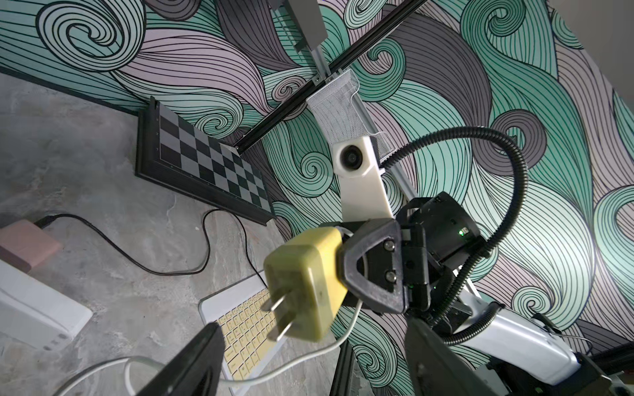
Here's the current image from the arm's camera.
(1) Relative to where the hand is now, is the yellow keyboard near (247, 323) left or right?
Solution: Left.
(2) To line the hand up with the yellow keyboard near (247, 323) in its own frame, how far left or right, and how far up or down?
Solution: 12.3 centimetres left and 29.7 centimetres down.
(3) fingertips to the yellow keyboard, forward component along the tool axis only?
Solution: 21.8 centimetres.
